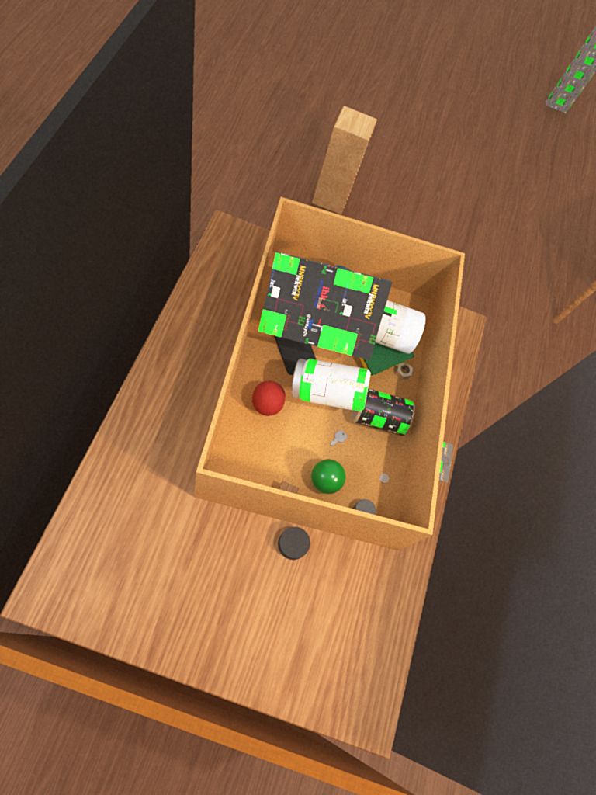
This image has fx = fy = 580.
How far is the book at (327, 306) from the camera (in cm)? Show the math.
Physical span ≈ 22.1 cm
Opposite edges: (266, 291), (380, 320)
Span in pixels = √((380 − 266)² + (320 − 291)²) = 118 px
Depth = focal length × physical span ÷ span in pixels = 580 × 22.1 ÷ 118 = 108.6 cm
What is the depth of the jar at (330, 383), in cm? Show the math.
Physical span ≈ 13.8 cm
Opposite edges: (293, 377), (367, 390)
Span in pixels = √((367 − 293)² + (390 − 377)²) = 75 px
Depth = focal length × physical span ÷ span in pixels = 580 × 13.8 ÷ 75 = 106.7 cm
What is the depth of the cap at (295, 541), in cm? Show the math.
Physical span ≈ 5.9 cm
Opposite edges: (282, 555), (305, 532)
Span in pixels = √((305 − 282)² + (555 − 532)²) = 33 px
Depth = focal length × physical span ÷ span in pixels = 580 × 5.9 ÷ 33 = 103.7 cm
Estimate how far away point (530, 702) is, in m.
1.100
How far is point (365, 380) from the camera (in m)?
1.060
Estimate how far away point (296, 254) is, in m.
1.311
